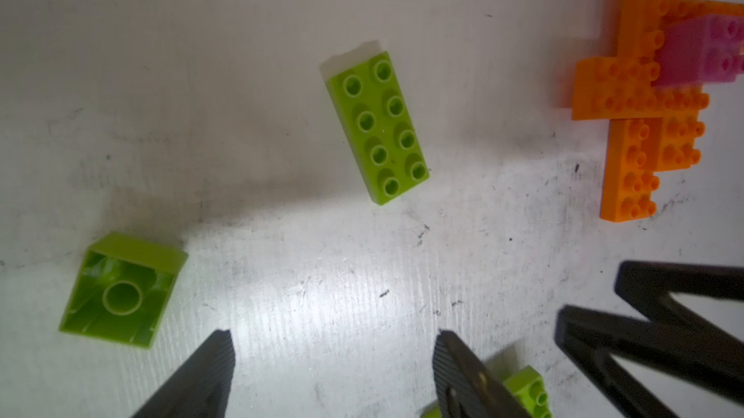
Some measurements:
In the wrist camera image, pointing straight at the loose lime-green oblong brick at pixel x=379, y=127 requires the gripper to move up.
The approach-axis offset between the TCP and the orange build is 100 mm.
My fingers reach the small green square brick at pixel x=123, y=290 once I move 81 mm to the left, 4 mm up and 19 mm forward.
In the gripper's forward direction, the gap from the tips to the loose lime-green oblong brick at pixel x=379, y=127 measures 71 mm.
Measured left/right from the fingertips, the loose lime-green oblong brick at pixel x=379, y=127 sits 22 mm to the right.
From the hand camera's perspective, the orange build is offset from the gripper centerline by 52 mm up.
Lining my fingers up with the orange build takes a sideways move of 170 mm to the right.
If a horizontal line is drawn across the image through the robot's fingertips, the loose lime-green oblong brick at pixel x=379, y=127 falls above it.
